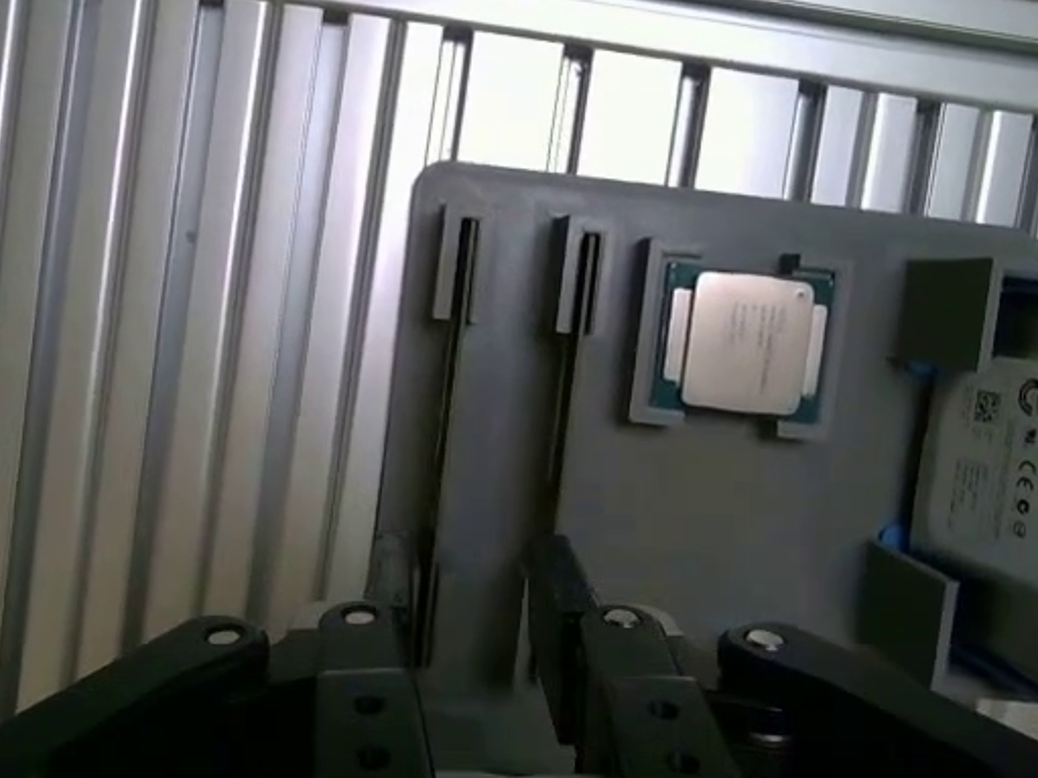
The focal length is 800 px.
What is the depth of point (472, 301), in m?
0.234
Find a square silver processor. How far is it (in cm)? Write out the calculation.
Position in the image: (744, 344)
Edges: (669, 333), (818, 352)
Apparent size = sqrt((818 - 669)^2 + (352 - 333)^2) = 150 px
Actual size ≈ 4.7 cm
Distance = focal length * actual size / apparent size = 800 * 4.7 / 150 = 25.1 cm
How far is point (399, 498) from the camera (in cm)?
26.2
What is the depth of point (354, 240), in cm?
26.3
